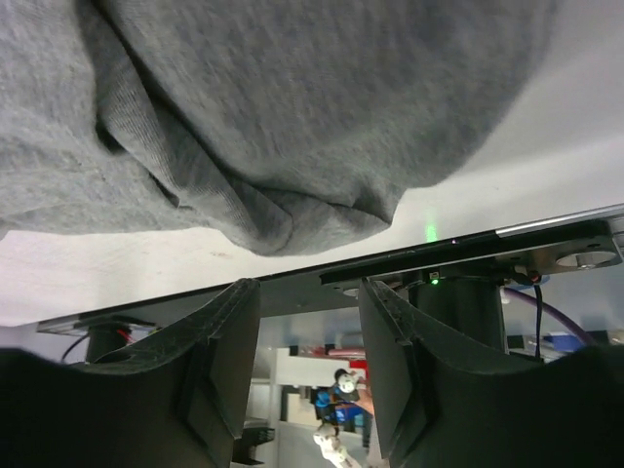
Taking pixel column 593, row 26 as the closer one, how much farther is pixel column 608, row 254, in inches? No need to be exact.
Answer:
5 inches
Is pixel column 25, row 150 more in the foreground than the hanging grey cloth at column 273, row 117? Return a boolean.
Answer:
false
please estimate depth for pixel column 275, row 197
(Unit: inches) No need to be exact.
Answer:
5 inches
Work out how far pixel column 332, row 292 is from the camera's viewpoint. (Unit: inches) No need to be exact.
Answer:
14 inches
